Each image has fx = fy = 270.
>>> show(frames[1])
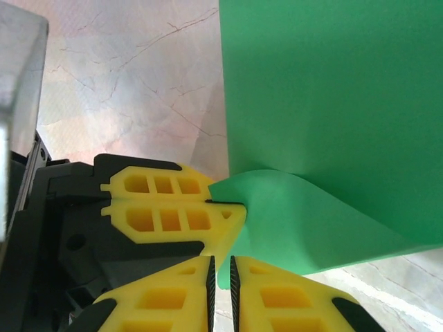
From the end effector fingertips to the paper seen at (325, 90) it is three inches.
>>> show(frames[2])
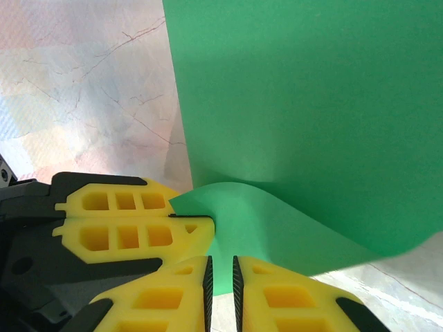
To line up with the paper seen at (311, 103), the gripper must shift right.
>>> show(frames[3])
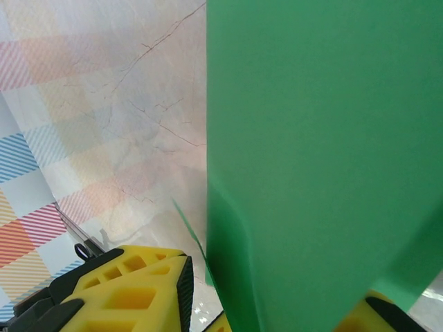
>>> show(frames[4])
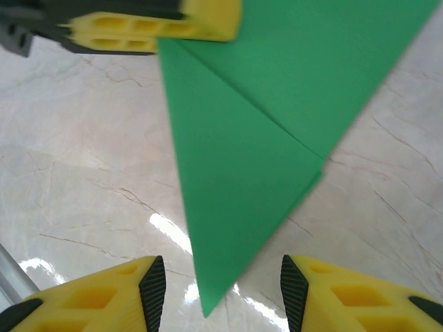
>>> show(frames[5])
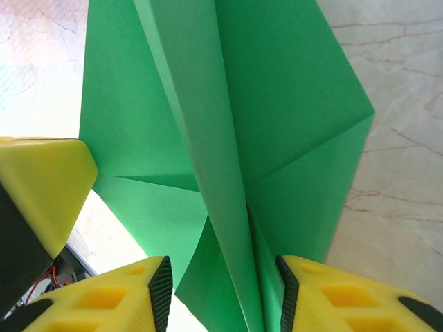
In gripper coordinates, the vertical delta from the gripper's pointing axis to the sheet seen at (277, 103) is two inches up.
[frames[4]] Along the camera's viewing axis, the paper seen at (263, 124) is five inches out.
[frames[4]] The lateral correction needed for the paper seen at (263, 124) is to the right.
